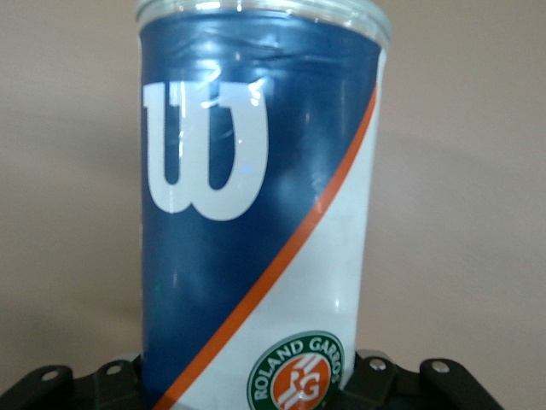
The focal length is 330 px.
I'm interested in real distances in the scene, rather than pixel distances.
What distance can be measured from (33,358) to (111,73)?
19.3 cm

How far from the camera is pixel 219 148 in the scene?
80mm

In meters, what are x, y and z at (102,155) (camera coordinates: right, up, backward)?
(-0.107, 0.032, -0.203)

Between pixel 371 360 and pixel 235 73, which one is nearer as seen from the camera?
pixel 235 73

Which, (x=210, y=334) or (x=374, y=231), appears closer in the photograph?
(x=210, y=334)

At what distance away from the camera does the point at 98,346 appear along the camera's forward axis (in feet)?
0.710

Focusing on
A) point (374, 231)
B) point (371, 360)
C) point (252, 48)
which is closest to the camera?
point (252, 48)

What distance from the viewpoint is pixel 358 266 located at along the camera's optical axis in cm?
9.7

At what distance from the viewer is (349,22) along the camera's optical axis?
82mm

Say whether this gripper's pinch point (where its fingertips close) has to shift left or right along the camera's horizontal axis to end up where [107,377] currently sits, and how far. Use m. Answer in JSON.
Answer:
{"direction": "left", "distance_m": 0.041}

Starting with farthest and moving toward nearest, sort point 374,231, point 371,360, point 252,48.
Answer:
point 374,231 → point 371,360 → point 252,48

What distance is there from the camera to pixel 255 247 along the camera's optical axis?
8.3 cm

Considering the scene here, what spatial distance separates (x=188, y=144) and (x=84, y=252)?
6.66 inches

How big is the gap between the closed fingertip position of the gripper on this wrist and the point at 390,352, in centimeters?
10.1

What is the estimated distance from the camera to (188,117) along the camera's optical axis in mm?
81

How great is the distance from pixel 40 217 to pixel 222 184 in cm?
18.7

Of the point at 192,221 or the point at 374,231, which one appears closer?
the point at 192,221

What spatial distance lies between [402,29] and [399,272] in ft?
0.471

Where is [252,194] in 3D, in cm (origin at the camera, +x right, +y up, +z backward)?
(-0.5, 0.3, -8.1)

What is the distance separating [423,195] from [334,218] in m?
0.132

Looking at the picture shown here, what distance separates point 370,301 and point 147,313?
149mm

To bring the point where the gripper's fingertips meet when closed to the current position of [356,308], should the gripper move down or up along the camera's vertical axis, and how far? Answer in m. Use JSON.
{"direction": "up", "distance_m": 0.029}

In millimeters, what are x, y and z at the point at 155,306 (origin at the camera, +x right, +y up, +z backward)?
(-34, -28, -92)

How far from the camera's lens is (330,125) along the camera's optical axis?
8.4 centimetres

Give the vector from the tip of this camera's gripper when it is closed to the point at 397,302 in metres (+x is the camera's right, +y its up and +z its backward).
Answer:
(0.087, 0.000, -0.041)

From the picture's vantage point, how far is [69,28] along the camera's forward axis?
0.195 metres

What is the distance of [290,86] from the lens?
0.079 metres
